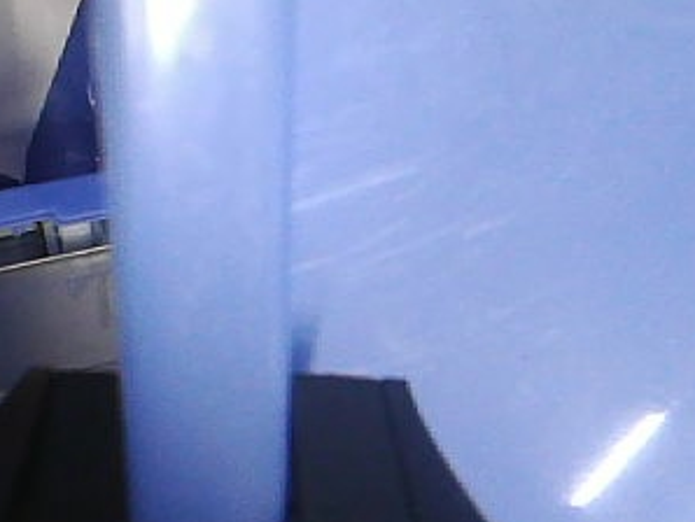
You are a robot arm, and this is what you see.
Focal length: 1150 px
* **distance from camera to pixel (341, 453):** 0.098 metres
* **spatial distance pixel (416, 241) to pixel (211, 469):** 0.072 metres
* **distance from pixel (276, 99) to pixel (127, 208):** 0.014 metres
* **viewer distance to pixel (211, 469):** 0.094 metres
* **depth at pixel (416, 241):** 0.160 metres
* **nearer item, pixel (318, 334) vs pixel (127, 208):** pixel (127, 208)
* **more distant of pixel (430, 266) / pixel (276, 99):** pixel (430, 266)
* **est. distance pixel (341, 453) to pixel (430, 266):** 0.068 metres
